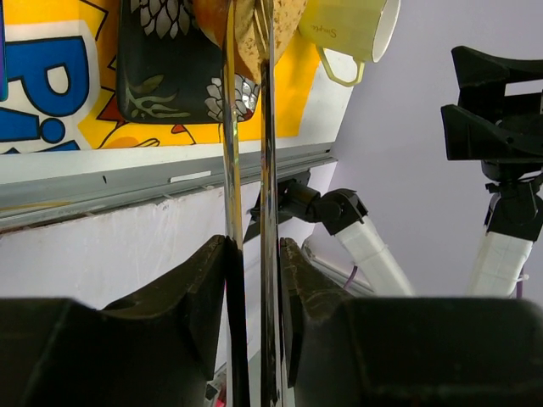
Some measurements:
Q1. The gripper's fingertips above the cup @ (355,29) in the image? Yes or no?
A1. No.

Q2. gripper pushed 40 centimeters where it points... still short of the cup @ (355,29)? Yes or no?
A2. No.

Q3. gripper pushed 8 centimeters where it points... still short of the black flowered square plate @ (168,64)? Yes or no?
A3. Yes.

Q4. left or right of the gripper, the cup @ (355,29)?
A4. Right.

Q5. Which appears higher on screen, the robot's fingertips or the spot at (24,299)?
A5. The robot's fingertips.

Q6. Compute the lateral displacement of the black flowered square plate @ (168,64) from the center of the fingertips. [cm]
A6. Left by 7.8 centimeters.

